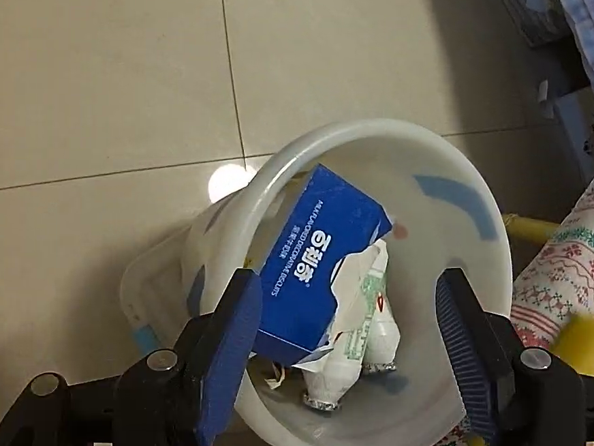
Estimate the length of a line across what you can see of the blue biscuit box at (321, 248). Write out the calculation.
True size ~ 10.3 cm
Edges: (258, 352), (358, 189)
Size in the image = sqrt((358 - 258)**2 + (352 - 189)**2) = 191 px
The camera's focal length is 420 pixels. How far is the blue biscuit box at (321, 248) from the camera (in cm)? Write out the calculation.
Distance = focal length * true size / size in the image = 420 * 10.3 / 191 = 22.6 cm
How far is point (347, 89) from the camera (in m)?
0.584
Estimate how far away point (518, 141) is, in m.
0.777
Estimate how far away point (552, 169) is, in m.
0.830
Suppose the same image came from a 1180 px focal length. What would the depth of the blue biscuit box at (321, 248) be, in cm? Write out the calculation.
Distance = focal length * true size / size in the image = 1180 * 10.3 / 191 = 63.6 cm
